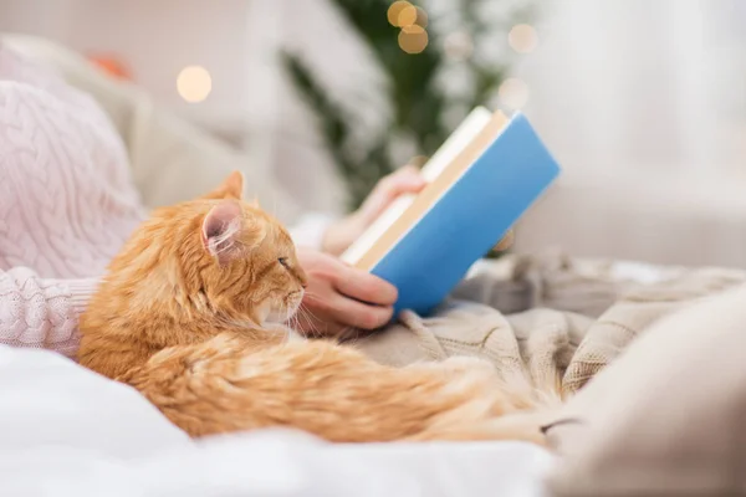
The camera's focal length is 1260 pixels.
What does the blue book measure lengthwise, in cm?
20.4 cm
